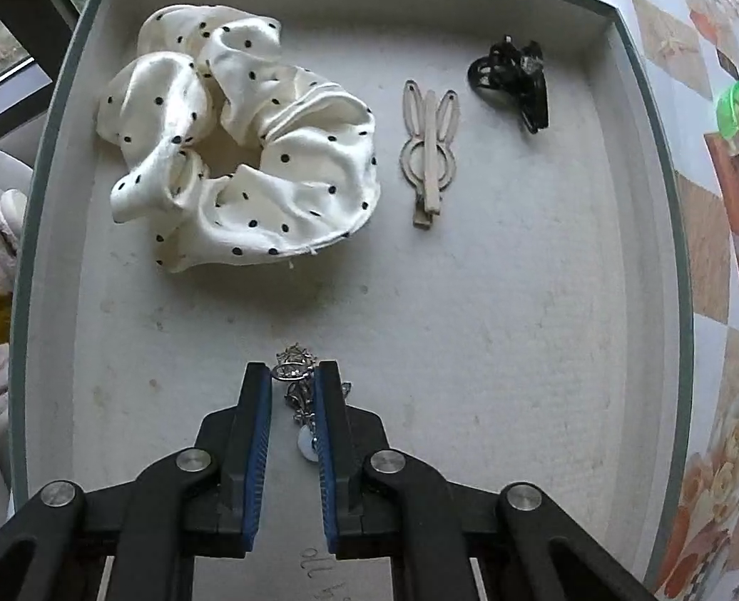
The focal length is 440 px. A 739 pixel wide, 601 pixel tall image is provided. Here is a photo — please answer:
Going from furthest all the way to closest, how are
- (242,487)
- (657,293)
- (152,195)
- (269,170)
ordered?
(657,293)
(269,170)
(152,195)
(242,487)

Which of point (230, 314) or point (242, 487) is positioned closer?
point (242, 487)

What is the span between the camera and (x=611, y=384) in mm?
153

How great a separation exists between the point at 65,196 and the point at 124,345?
5.3cm

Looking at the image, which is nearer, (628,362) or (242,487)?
(242,487)

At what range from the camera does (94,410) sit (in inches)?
4.87

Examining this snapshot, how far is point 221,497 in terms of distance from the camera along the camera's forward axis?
7.2 cm

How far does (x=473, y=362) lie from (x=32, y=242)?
0.14 meters

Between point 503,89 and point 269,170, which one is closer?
point 269,170

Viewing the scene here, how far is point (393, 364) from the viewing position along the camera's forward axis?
139 mm

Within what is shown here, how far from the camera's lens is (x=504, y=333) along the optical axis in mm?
147

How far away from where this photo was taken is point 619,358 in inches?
6.10

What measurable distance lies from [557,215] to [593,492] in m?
0.11

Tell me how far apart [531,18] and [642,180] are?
0.261ft

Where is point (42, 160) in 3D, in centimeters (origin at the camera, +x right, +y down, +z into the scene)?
(-9.6, -4.1, 9.9)

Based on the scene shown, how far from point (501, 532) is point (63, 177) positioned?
15.0 centimetres

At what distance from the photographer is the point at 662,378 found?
13.7cm

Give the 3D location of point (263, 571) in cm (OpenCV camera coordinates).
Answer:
(-3.1, 9.3, 12.6)

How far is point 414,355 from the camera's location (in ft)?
0.46

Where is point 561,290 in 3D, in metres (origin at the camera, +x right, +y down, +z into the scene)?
(0.072, -0.003, 0.153)

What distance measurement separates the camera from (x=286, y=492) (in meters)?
0.13

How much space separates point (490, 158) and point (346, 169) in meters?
0.07

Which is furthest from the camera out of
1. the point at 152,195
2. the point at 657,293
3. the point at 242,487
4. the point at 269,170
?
the point at 657,293
